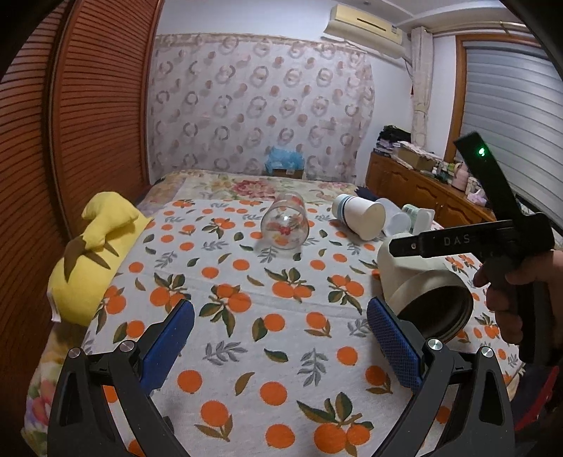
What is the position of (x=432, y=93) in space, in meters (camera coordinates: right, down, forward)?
(1.603, -1.543, 1.468)

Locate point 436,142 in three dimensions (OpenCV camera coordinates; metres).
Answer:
(1.580, -0.984, 1.627)

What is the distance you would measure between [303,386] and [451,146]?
2299mm

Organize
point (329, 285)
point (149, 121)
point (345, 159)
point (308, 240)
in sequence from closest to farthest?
point (329, 285), point (308, 240), point (149, 121), point (345, 159)

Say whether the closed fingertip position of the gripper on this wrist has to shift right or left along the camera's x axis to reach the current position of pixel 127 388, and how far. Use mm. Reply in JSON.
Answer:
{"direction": "left", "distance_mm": 47}

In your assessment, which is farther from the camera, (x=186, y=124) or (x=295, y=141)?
(x=295, y=141)

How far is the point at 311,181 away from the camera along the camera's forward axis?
157.5 cm

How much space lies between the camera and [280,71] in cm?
162.8

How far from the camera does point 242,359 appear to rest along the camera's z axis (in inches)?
6.35

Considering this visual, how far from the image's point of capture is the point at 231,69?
1.540 meters

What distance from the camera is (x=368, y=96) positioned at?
1.805m

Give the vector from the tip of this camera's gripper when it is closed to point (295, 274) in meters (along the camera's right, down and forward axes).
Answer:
(0.017, 0.009, 0.135)

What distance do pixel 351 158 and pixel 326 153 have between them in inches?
11.52

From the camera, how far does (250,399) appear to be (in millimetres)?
131

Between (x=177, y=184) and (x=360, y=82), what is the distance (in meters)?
2.047

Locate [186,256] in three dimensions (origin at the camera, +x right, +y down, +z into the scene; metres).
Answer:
(-0.126, 0.023, 0.267)

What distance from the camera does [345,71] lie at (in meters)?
1.655

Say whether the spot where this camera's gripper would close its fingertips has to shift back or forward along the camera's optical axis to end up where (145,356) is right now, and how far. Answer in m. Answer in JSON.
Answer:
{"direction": "back", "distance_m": 0.070}

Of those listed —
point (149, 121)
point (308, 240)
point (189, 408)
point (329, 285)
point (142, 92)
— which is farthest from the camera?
point (149, 121)

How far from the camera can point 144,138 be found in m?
0.988

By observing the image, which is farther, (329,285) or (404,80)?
(404,80)

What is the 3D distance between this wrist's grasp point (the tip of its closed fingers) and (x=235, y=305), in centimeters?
10.0

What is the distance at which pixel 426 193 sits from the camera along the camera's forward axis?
1.435 metres

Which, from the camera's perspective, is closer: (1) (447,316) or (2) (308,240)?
(1) (447,316)

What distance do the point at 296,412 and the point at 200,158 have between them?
2234 millimetres

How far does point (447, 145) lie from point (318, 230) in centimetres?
209.2

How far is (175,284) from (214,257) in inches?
2.68
